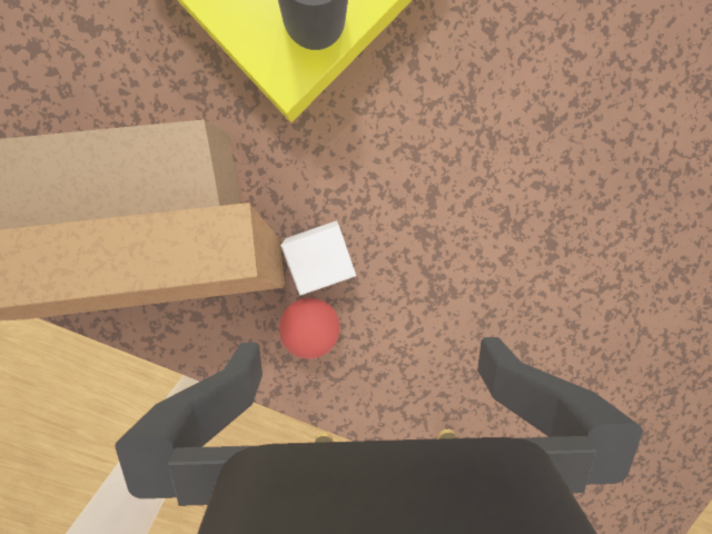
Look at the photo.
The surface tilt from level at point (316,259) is 0°.
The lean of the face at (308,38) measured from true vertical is 0°.
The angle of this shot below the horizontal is 77°.
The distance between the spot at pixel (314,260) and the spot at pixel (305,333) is 5 cm.
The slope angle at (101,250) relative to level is 18°.
